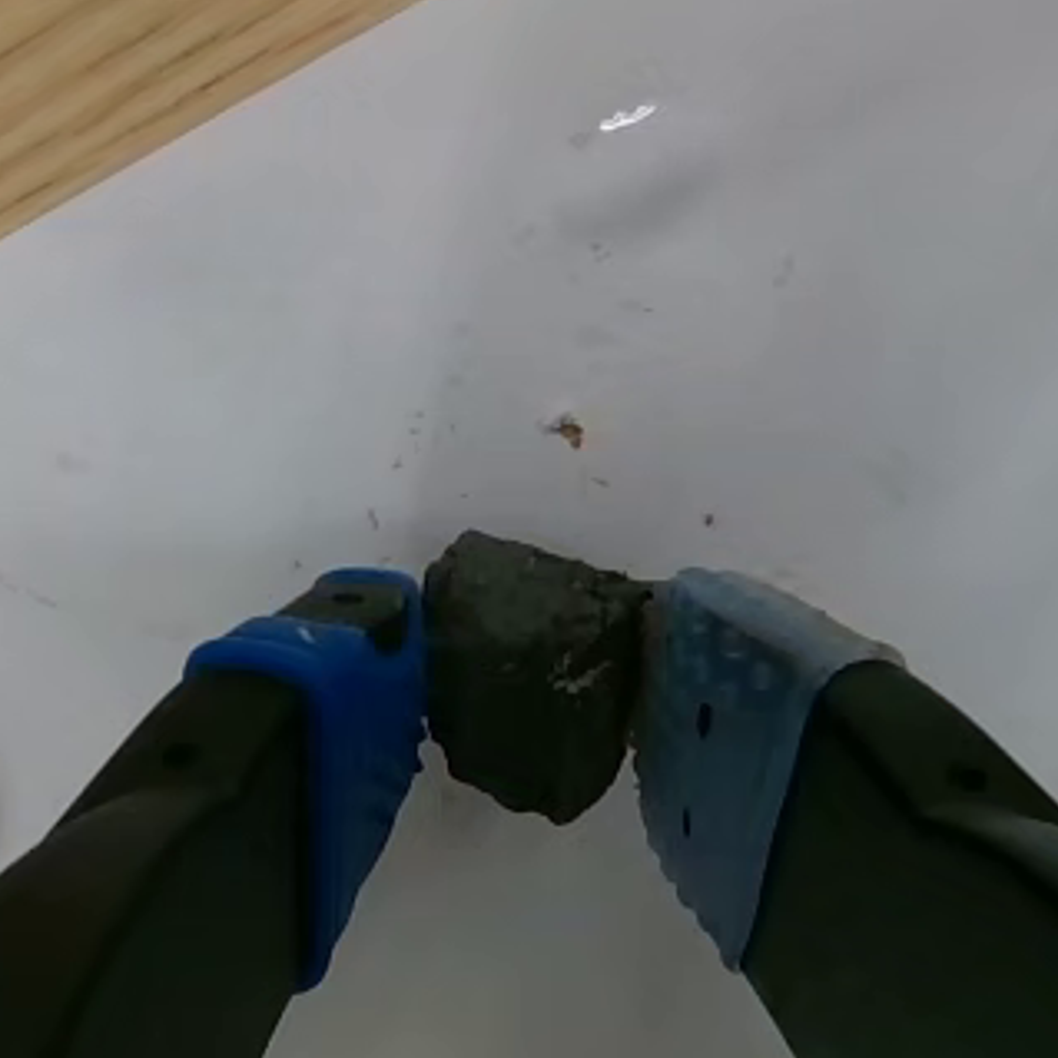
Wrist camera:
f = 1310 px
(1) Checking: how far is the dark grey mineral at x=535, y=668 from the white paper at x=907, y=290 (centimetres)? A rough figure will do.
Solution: about 5 centimeters
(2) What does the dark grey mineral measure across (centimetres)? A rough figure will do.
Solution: about 2 centimeters
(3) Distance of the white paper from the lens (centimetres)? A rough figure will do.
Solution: about 11 centimeters
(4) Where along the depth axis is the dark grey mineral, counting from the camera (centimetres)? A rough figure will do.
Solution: about 13 centimeters
